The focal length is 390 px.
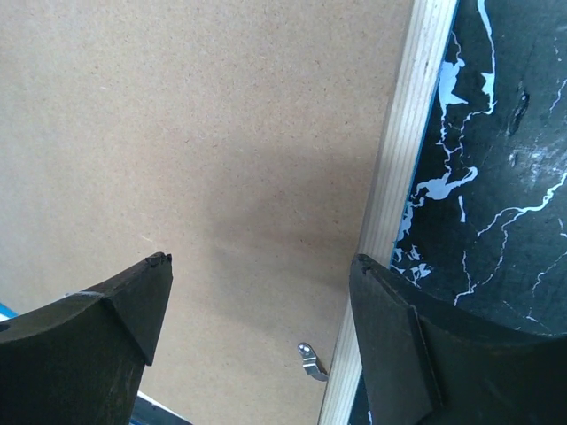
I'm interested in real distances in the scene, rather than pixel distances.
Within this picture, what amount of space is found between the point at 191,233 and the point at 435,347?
0.146 metres

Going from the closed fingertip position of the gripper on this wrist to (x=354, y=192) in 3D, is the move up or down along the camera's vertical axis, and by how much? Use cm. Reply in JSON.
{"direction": "up", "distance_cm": 2.7}

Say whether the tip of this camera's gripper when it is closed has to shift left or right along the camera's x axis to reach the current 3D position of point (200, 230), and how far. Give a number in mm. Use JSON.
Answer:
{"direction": "left", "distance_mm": 31}

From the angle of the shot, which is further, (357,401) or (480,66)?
(357,401)

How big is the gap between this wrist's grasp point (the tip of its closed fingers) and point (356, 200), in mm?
46

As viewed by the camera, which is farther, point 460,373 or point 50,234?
point 50,234

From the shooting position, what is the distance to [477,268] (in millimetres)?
159

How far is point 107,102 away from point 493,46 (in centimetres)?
16.5

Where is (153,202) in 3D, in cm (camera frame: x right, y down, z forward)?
(-6.8, -0.5, 19.9)

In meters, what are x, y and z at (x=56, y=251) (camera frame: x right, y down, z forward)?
(-0.155, 0.026, 0.257)

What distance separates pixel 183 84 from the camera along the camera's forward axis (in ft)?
0.534

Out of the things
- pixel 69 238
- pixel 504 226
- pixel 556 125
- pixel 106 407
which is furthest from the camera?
pixel 69 238

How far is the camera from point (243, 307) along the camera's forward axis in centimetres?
20.2

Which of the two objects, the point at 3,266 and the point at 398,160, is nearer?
the point at 398,160

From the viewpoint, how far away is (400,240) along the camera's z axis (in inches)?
6.60

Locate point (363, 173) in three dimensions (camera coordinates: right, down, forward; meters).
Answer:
(0.030, -0.015, 0.147)

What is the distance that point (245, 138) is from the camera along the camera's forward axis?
0.161m

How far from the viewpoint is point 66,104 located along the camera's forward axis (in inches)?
7.76

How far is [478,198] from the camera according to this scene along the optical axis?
0.147m

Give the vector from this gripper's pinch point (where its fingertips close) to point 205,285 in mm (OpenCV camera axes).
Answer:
(-32, 21, 59)

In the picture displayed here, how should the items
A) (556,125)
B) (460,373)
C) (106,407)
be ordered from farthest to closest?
(556,125), (106,407), (460,373)

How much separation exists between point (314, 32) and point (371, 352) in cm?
10.8

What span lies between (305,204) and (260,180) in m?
0.022

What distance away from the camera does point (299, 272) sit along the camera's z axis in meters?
0.178

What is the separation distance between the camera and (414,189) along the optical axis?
6.11 inches

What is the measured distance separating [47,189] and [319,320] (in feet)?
0.601

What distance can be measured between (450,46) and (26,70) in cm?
20.5
